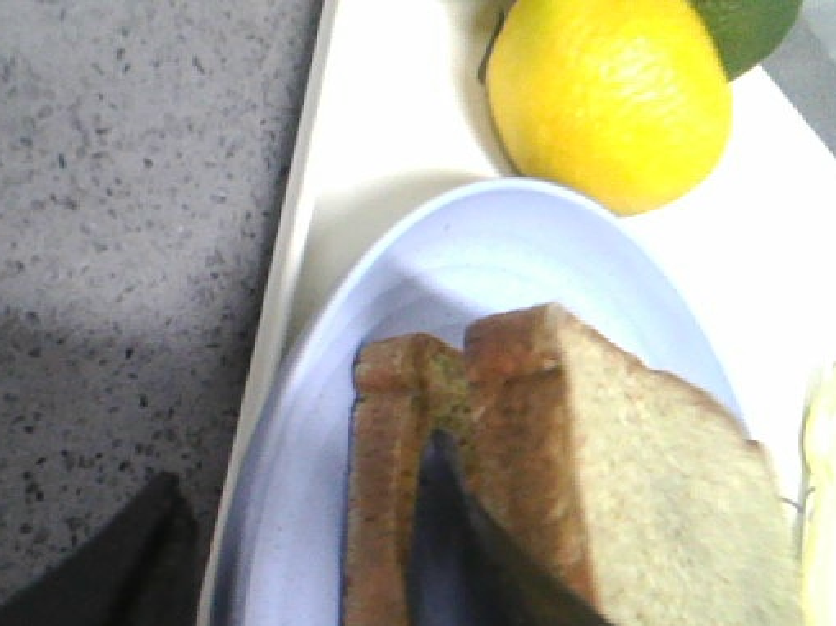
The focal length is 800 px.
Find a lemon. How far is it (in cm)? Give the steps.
Pixel: (608, 91)
Endpoints: (490, 106), (730, 106)
Span in pixels = 730 − 490 = 240 px
Real span ≈ 6.2 cm
Depth = focal length × real span / span in pixels = 800 × 6.2 / 240 = 20.7 cm
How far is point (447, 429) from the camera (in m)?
0.171
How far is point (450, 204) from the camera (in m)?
0.185
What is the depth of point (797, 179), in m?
0.385
